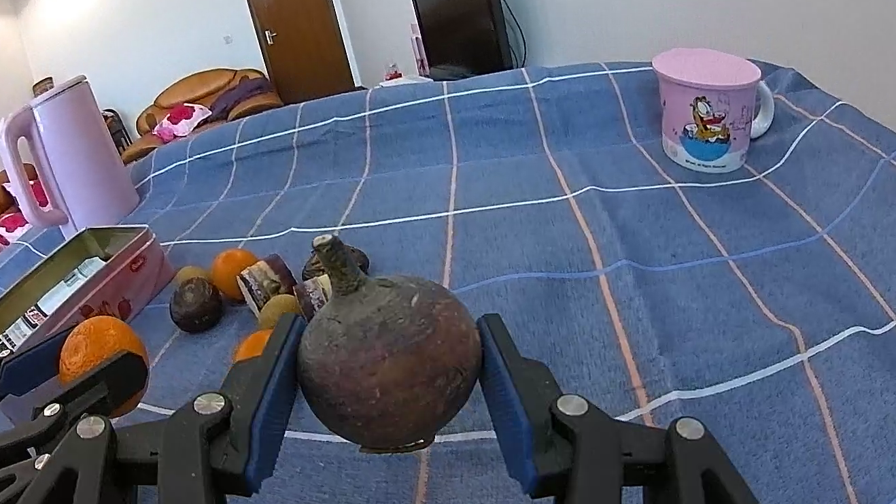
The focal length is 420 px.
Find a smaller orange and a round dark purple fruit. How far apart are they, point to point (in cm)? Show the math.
Smaller orange: pixel (229, 263), depth: about 26.3 cm
Round dark purple fruit: pixel (391, 352), depth: about 8.9 cm
Gap in the image plane: about 10.5 cm
Depth gap = 26.3 - 8.9 = 17.4 cm
Straight-line distance = sqrt(gap in the image plane^2 + depth gap^2) = sqrt(10.5^2 + 17.4^2) = 20.3 cm
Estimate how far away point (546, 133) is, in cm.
37.6
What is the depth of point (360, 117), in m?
0.446
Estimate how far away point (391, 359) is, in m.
0.089
